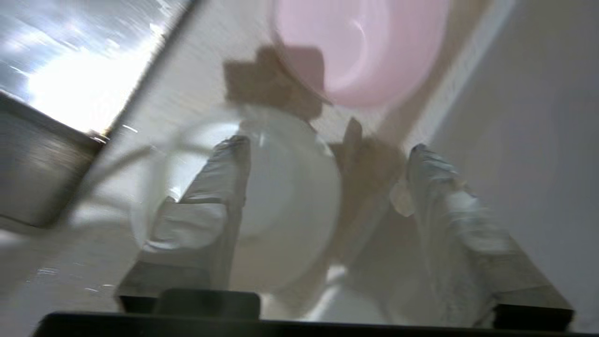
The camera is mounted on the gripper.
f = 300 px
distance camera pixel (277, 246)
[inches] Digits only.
9.5

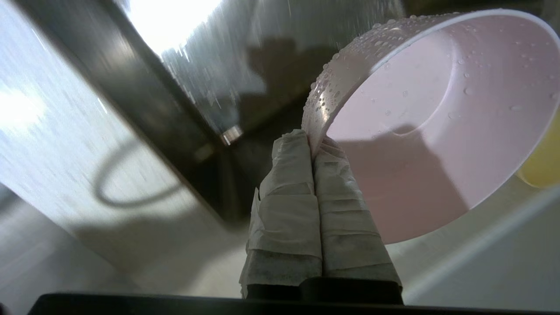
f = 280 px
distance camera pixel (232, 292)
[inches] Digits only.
12.6

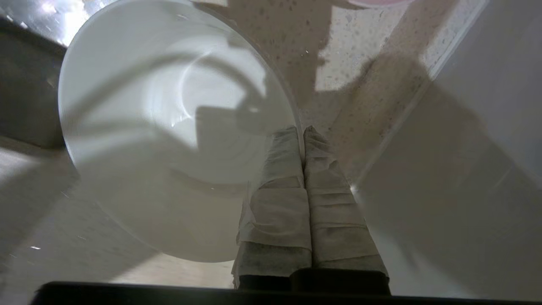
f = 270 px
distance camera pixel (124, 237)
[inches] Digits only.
8.6

